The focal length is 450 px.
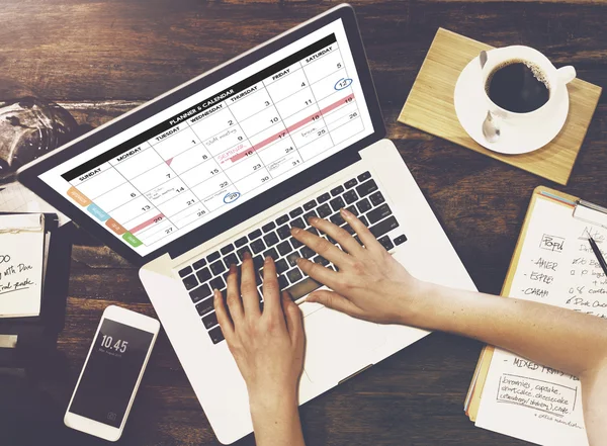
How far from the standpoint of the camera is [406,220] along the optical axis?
2.68ft

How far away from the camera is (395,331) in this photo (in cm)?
80

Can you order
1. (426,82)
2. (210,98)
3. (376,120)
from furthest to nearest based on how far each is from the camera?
(426,82) → (376,120) → (210,98)

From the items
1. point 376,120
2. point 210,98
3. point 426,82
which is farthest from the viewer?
point 426,82

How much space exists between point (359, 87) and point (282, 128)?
0.13m

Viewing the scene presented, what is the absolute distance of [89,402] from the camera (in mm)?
827

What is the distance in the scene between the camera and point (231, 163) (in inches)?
27.3

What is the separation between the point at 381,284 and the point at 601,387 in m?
0.38

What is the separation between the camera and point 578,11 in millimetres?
870

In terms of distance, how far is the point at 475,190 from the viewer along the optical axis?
855 mm

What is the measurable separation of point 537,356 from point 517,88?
1.48 feet

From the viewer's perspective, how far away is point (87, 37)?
0.93 m

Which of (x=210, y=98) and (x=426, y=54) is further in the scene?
(x=426, y=54)

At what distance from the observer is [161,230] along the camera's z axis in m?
0.76

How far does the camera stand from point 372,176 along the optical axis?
820mm

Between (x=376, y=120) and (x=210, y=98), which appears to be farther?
(x=376, y=120)

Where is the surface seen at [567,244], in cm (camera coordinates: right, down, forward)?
(47, 4, 81)

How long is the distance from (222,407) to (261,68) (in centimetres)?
58

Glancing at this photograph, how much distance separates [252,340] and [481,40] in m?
0.72

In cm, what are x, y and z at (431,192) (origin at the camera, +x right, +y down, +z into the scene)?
(24, -6, 86)

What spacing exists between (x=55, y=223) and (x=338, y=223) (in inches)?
21.2

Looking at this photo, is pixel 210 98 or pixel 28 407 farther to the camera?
pixel 28 407

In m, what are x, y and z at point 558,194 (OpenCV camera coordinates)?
(0.47, -0.05, 0.82)
